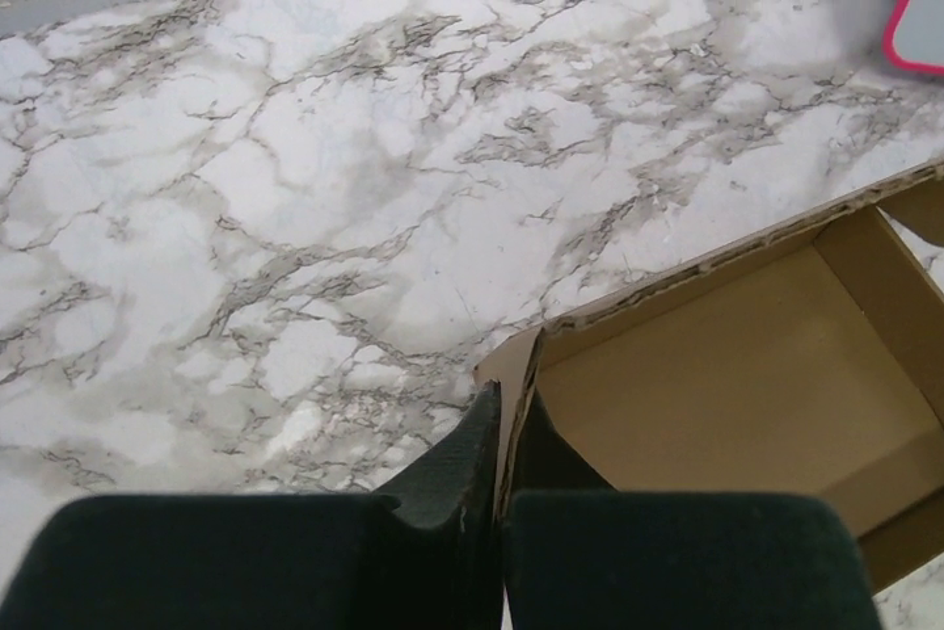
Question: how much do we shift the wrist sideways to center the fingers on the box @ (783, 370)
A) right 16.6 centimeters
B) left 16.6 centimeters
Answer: A

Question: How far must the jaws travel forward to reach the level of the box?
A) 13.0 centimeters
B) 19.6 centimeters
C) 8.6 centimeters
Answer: A

